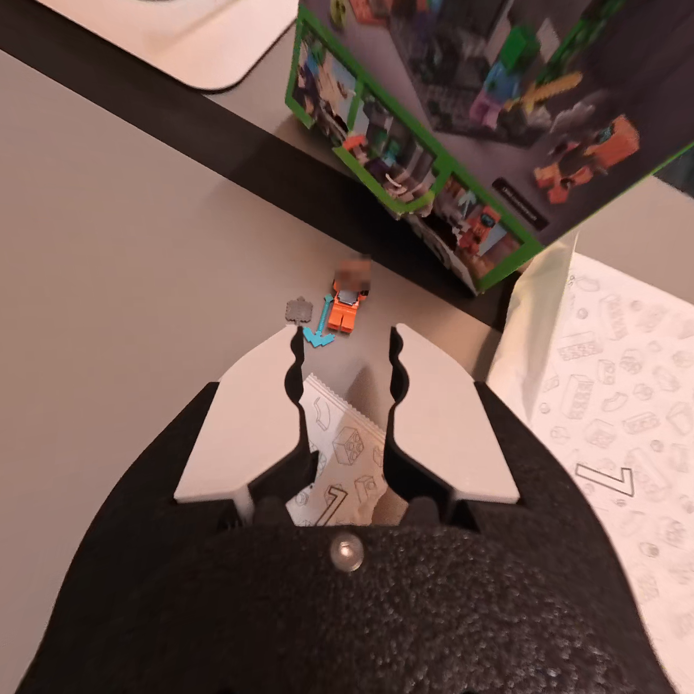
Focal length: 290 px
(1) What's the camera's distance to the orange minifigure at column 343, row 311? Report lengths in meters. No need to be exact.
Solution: Roughly 0.18 m
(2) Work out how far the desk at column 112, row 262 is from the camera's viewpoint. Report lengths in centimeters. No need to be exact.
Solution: Roughly 18 cm
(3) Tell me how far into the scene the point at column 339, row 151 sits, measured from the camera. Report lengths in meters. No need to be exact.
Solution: Roughly 0.18 m
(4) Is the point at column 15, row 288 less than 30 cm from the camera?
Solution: Yes
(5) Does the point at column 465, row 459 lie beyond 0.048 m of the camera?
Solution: Yes
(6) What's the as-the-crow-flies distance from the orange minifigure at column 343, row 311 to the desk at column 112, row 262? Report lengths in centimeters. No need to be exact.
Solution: Roughly 15 cm
